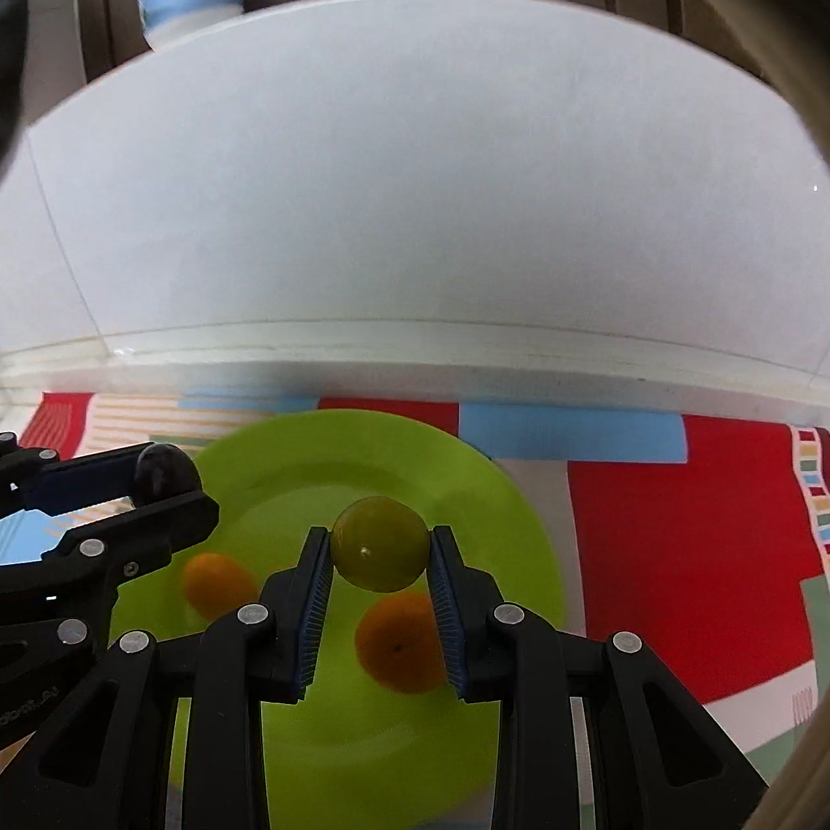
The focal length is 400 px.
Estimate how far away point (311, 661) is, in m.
0.08
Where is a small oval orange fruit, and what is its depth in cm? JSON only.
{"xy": [215, 584], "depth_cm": 15.3}
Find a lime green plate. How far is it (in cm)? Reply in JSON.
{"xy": [360, 754], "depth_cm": 12.1}
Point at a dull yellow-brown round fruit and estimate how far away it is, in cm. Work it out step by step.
Pixel: (379, 539)
Edge pixels: (361, 587), (399, 503)
Size in pixels = sqrt((399 - 361)^2 + (587 - 503)^2) = 92 px
True size: about 2.7 cm
Distance from the camera = focal length * true size / size in pixels = 400 * 2.7 / 92 = 11.7 cm
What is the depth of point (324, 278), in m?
0.21
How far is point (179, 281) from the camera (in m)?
0.22
